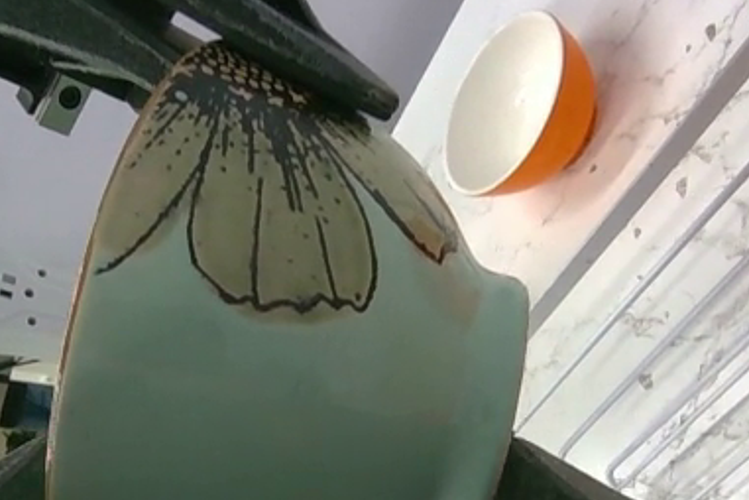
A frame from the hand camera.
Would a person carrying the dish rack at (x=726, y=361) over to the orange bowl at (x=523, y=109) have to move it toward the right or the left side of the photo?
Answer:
left
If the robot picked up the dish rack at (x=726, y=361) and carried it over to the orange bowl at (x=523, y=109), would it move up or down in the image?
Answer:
up
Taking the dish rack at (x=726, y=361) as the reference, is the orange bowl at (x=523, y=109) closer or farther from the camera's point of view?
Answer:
farther
